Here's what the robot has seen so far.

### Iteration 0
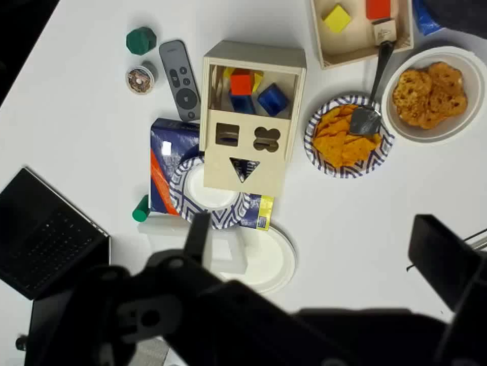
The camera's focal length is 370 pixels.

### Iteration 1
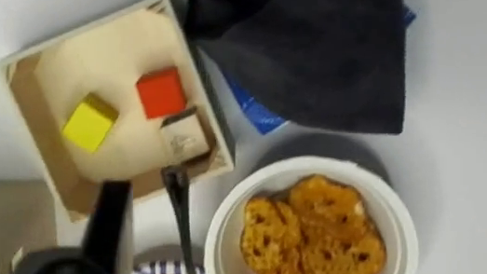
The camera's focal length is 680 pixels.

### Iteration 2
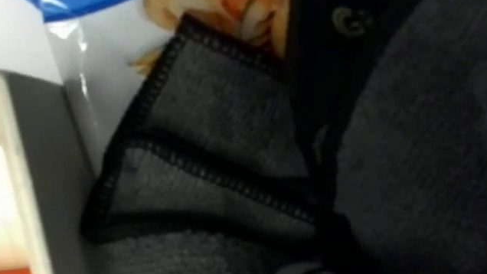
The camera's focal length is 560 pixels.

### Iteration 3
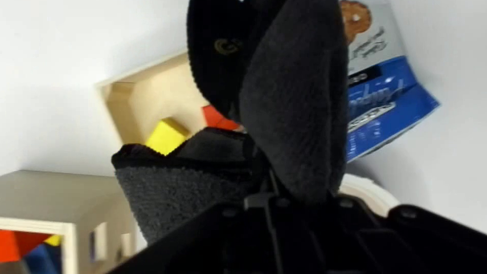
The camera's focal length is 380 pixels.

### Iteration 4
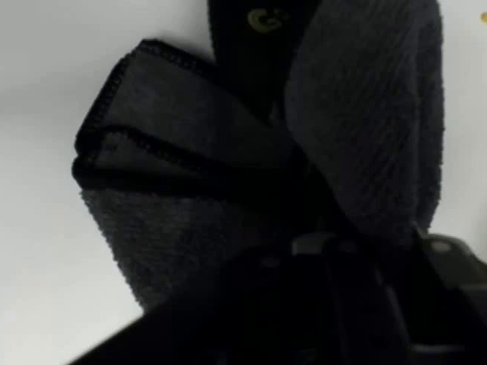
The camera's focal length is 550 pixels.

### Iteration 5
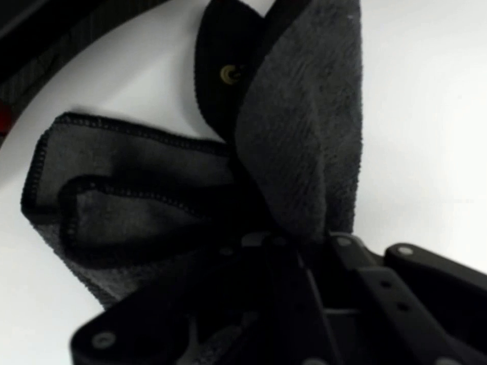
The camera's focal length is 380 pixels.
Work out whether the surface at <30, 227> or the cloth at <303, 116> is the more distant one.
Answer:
the surface at <30, 227>
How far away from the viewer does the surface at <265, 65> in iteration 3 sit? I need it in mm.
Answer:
approximately 134 mm
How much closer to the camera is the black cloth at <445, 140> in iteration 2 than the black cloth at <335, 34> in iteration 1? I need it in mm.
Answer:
300 mm
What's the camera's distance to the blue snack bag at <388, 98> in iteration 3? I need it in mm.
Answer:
approximately 365 mm
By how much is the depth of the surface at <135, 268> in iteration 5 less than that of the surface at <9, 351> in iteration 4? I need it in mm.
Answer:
59 mm
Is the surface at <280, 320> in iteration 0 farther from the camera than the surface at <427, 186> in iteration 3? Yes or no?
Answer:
no
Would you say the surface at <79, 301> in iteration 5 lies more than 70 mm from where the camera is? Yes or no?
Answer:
yes
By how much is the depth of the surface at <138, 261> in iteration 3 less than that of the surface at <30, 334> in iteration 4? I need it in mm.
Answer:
115 mm
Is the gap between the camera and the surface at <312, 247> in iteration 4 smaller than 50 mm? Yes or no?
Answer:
no
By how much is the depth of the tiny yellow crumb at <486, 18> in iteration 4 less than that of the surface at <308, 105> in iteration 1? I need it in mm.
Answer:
243 mm
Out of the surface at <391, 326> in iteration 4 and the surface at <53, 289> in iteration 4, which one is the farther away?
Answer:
the surface at <53, 289> in iteration 4
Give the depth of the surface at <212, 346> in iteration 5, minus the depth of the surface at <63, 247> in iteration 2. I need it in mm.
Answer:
-39 mm
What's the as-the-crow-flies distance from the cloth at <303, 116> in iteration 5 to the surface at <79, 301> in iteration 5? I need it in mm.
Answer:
approximately 132 mm
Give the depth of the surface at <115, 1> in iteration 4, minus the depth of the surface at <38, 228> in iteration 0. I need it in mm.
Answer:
-620 mm
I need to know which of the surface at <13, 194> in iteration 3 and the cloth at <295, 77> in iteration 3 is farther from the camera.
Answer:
the surface at <13, 194> in iteration 3
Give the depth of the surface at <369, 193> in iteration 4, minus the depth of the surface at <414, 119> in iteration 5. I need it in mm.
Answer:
-63 mm
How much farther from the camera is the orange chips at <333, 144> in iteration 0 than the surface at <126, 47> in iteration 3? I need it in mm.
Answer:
262 mm
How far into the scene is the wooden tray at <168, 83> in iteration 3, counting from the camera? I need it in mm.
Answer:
approximately 397 mm
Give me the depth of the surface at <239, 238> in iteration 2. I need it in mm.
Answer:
approximately 176 mm
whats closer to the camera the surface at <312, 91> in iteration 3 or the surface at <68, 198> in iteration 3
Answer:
the surface at <312, 91> in iteration 3
